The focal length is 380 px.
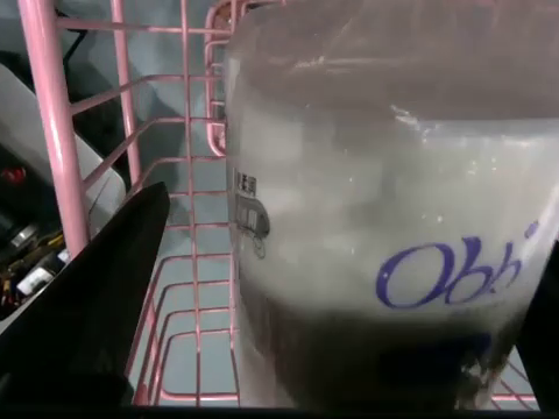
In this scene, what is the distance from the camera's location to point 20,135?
57.3cm

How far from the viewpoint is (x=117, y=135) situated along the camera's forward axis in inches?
28.95

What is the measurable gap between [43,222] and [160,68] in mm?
346

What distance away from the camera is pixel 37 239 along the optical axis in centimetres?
70.1

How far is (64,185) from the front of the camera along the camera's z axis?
123 mm

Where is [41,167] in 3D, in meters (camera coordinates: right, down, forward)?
(-0.368, -0.065, 0.596)

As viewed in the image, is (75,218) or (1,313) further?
(1,313)

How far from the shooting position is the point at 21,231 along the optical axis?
0.677 meters

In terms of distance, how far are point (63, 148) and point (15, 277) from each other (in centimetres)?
82.2

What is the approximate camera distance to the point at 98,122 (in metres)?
0.700

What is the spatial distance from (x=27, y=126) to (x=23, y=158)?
52 millimetres

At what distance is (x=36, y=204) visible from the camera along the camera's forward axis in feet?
2.101

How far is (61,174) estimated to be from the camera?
12.1cm

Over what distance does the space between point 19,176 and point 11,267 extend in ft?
0.938

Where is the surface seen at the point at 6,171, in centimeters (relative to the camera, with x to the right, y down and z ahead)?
(-42.1, -5.8, 59.5)

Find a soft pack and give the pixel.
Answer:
[414, 234]
